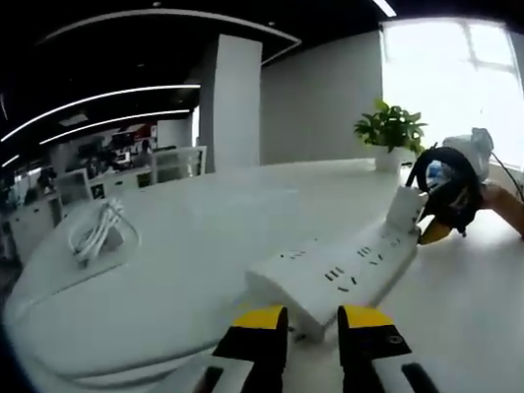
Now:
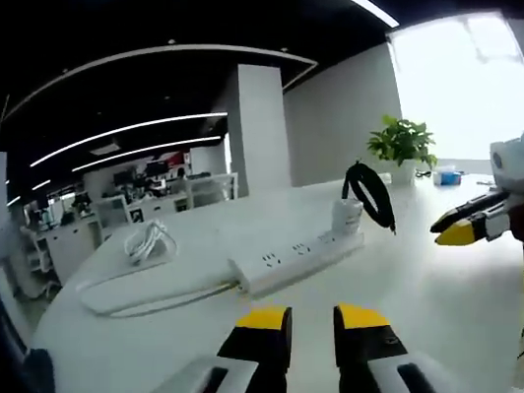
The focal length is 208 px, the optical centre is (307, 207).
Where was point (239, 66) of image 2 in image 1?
[221, 36]
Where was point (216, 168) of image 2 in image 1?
[181, 142]
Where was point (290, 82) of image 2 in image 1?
[269, 58]
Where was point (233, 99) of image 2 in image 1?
[209, 72]
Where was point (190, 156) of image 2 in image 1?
[157, 128]
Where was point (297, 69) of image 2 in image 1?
[280, 46]
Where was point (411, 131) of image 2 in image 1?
[402, 119]
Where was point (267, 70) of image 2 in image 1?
[249, 43]
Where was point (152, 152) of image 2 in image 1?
[119, 123]
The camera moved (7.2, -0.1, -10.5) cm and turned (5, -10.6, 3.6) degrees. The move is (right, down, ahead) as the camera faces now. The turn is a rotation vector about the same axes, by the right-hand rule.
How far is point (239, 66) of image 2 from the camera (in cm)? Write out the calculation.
Same point in image 1: (221, 36)
Lens distortion: too large to triangulate
Estimated depth ≈ 242.4 cm
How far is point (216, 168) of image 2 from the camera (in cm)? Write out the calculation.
Same point in image 1: (181, 142)
Lens distortion: too large to triangulate
Estimated depth ≈ 523.1 cm
